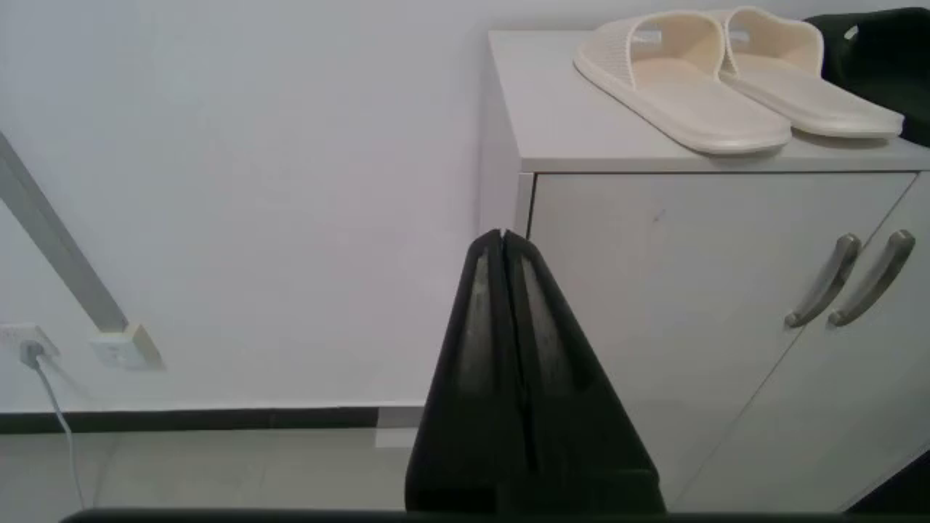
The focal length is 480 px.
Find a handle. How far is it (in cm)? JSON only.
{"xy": [903, 241], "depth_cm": 29.8}
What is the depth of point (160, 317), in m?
0.67
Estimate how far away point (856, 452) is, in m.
0.51
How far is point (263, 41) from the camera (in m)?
0.45
